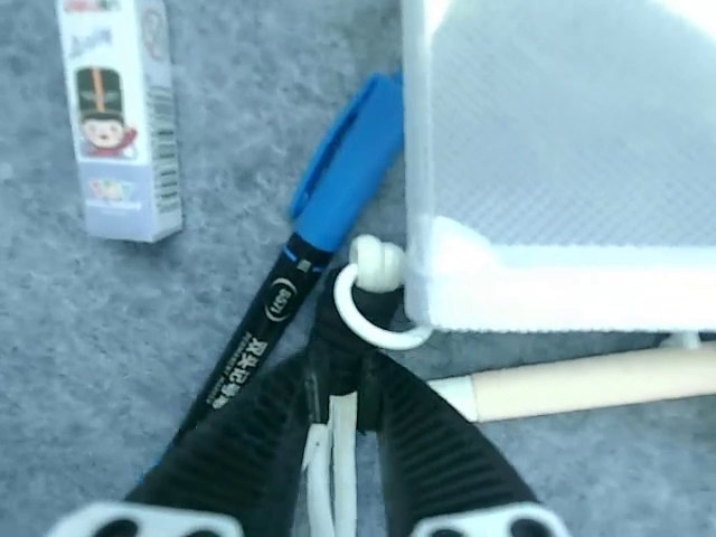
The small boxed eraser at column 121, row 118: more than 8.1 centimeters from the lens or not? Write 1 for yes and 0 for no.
1
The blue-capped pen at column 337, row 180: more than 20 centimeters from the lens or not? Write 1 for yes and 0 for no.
0
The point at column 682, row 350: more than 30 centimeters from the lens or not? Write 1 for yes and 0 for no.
0
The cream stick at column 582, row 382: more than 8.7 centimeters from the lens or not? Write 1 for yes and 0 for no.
1
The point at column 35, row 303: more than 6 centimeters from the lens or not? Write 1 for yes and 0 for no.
1
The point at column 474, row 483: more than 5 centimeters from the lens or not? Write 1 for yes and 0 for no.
1
